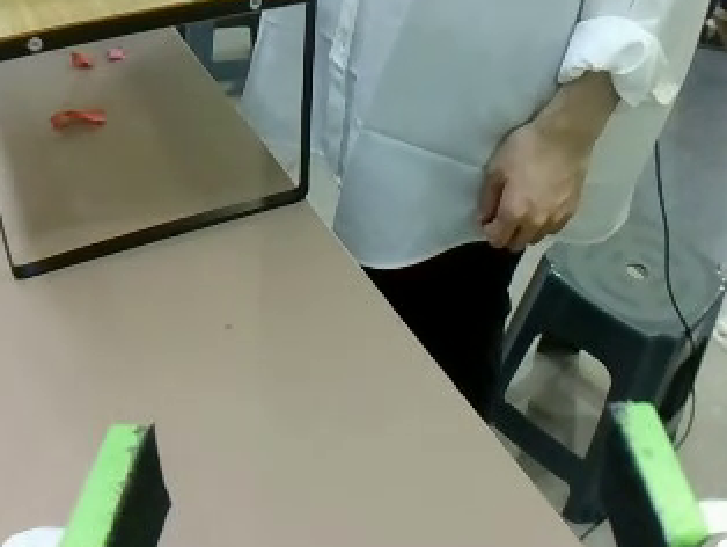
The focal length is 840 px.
From the viewpoint of this photo, point (x=40, y=372) is 44.7 centimeters away.
From the viewpoint of this photo, point (x=691, y=402) is 156.5 centimeters away.
From the viewpoint of this photo, point (x=661, y=339) is 118.1 centimeters away.
